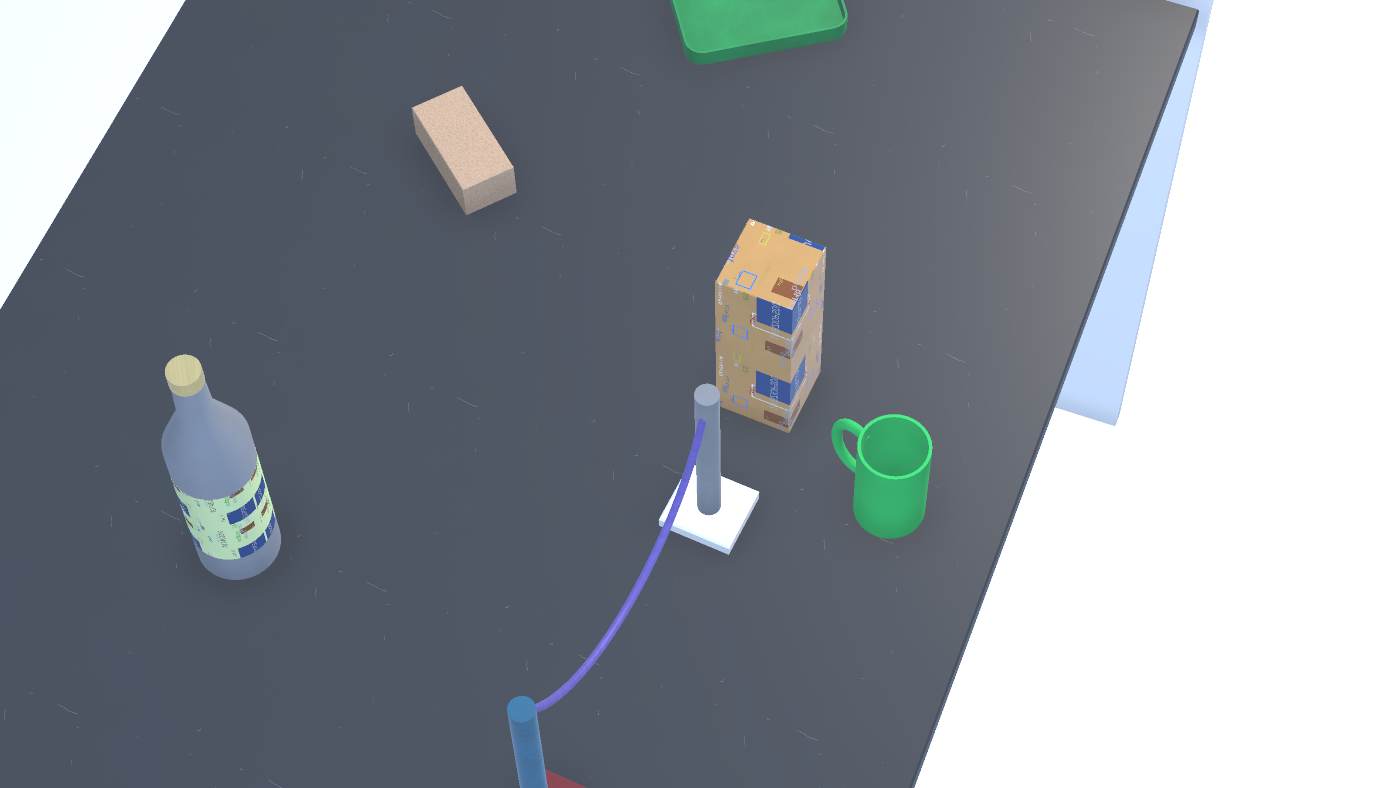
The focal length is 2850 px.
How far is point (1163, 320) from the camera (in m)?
3.67
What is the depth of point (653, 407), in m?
2.64
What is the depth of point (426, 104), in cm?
277.1
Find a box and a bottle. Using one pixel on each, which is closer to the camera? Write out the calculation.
Box: pixel (464, 150), depth ≈ 274.2 cm
Bottle: pixel (218, 477), depth ≈ 239.9 cm
Comparison: 239.9 < 274.2
Answer: bottle
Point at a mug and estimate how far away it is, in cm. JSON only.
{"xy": [887, 472], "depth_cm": 259.4}
